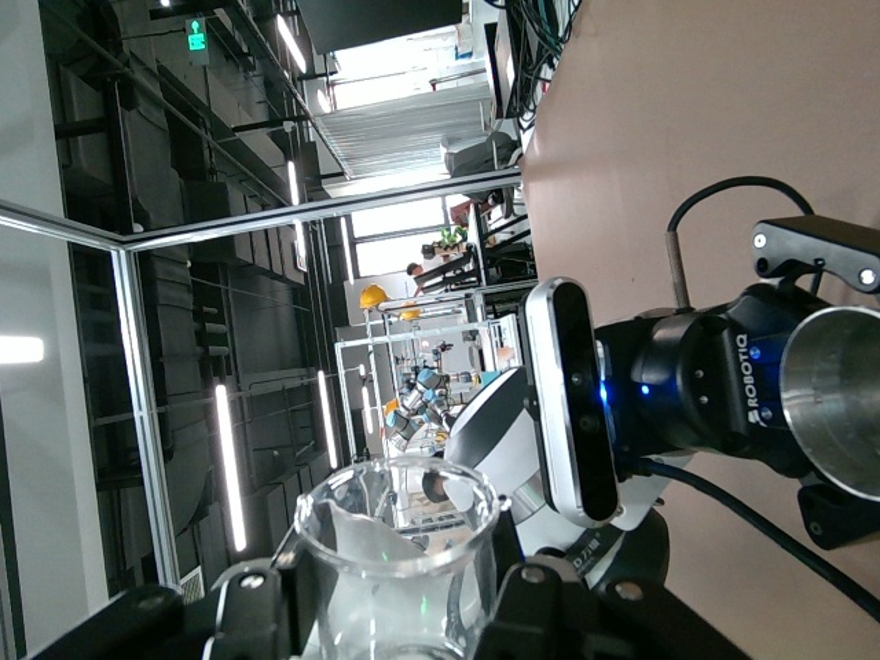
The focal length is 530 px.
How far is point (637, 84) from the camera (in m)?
0.608
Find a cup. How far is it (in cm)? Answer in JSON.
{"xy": [395, 530], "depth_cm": 16.0}
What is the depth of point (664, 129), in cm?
55.8
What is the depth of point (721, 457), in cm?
53.9
